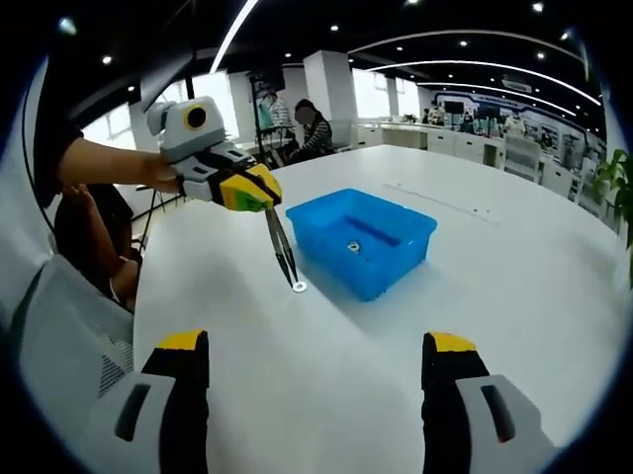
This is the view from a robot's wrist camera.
Prompt: Tell me if the tweezers seen at 280,246 is farther away than the washer seen at 299,285.
(A) No
(B) Yes
Response: (A)

Prompt: Tell me if pixel 421,191 is farther away than pixel 487,177.
(A) Yes
(B) No
Response: (B)

Prompt: Tell me if pixel 407,252 is farther away than pixel 358,110.
(A) Yes
(B) No
Response: (B)

Prompt: Tell me if pixel 339,130 is farther away than pixel 259,245.
(A) No
(B) Yes
Response: (B)

Prompt: Report the depth value at pixel 470,315.
(A) 12 inches
(B) 3 inches
(C) 2 inches
(D) 6 inches
Response: (D)

Prompt: In three-dimensional space, how far apart are the tweezers seen at 280,246 and the washer seen at 299,285?
(A) 5 inches
(B) 3 inches
(C) 8 inches
Response: (B)

Prompt: Find the real distance, not the image one, between pixel 407,252 and pixel 358,110.
(A) 44 inches
(B) 97 inches
(C) 212 inches
(D) 20 inches
Response: (C)

Prompt: How far are pixel 421,191 and pixel 259,245 from each other?
(A) 7 inches
(B) 14 inches
Response: (B)

